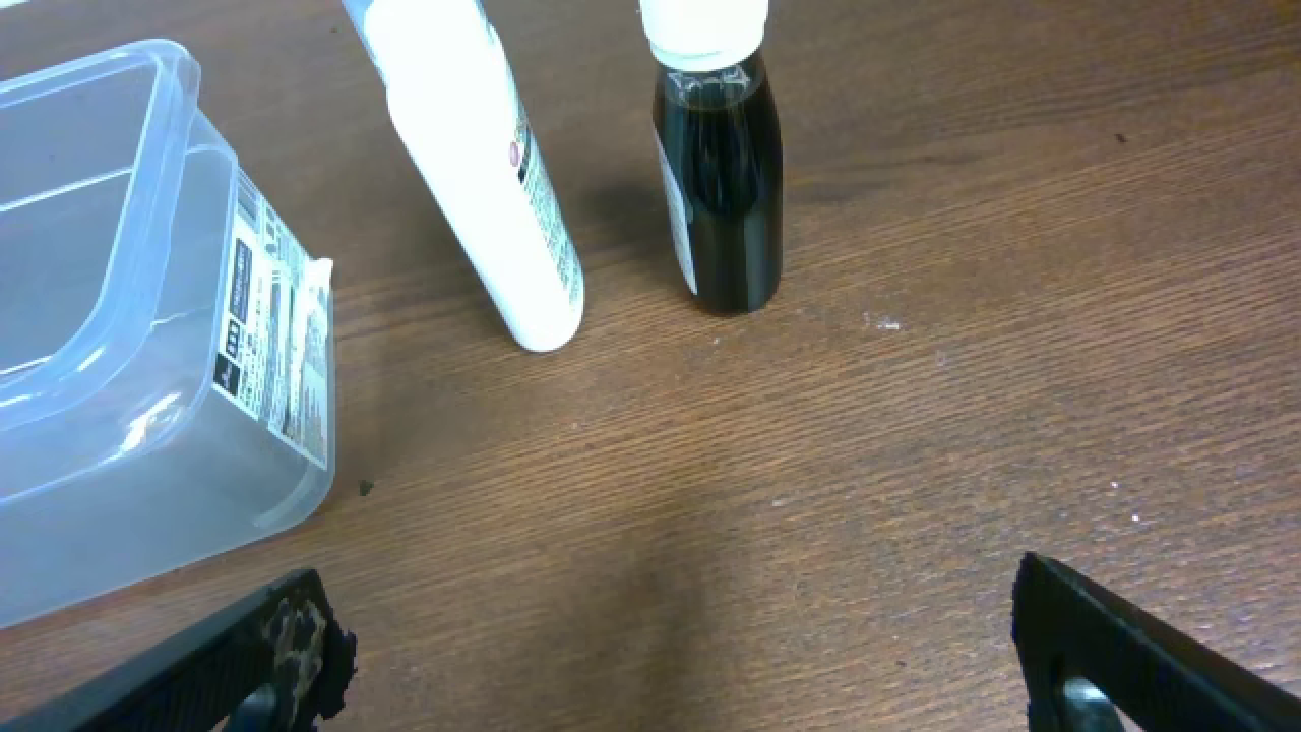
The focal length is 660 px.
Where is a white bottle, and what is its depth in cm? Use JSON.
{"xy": [478, 173], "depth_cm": 17.1}
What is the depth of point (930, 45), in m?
0.292
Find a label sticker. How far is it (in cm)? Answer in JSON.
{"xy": [269, 316], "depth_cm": 20.5}
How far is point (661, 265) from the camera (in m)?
0.250
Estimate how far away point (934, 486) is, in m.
0.189
